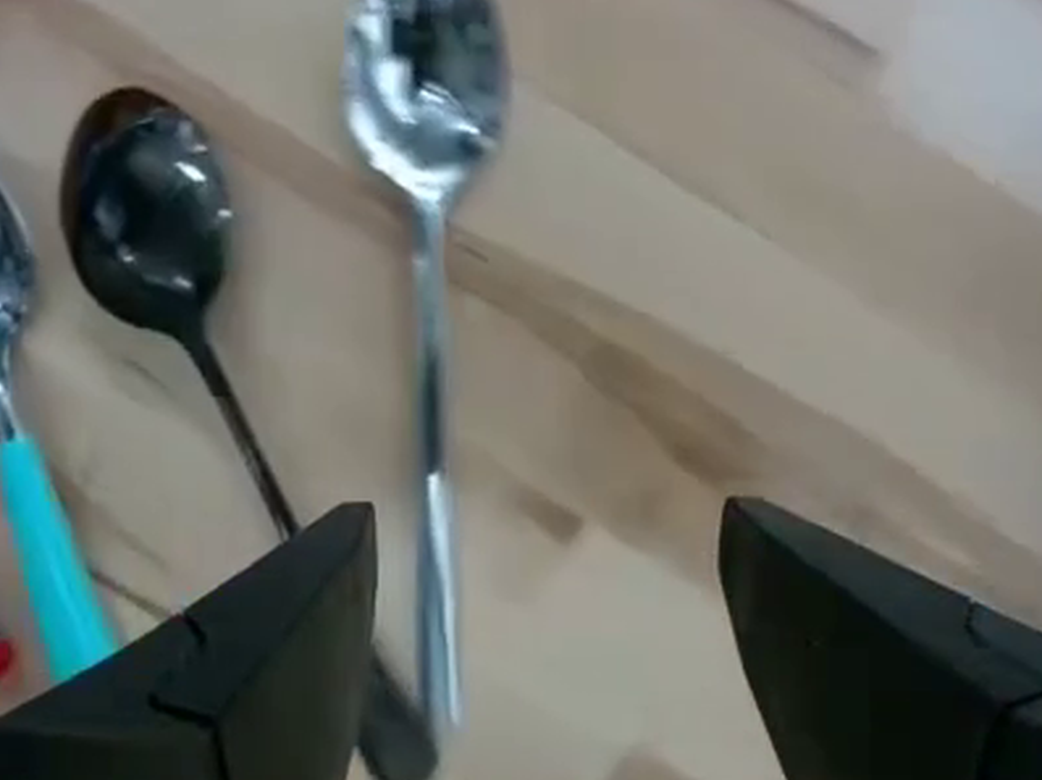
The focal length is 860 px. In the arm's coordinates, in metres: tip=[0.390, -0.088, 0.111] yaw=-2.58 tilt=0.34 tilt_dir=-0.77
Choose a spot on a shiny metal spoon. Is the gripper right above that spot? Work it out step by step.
Shiny metal spoon: at (143, 193)
Spot straight below the gripper: (567, 461)
Gap right in the picture ≈ -0.107 m
Gap up in the picture ≈ 0.068 m
Picture right, in the arm's axes = (cos(yaw), sin(yaw)) = (cos(-2.58), sin(-2.58)) = (-0.846, -0.533)
Picture up, in the arm's axes = (-sin(yaw), cos(yaw)) = (0.533, -0.846)
Move = gap right * picture right + gap up * picture up = -0.107 * (-0.846, -0.533) + 0.068 * (0.533, -0.846) = (0.127, 0.000) m
New position = tip + move = (0.390, -0.088) + (0.127, 0.000) = (0.517, -0.088) m
Length of the move = sqrt(0.127^2 + 0.000^2) = 0.127 m
Lined up (within 0.02 m)? 0.127 >= 0.02, so no
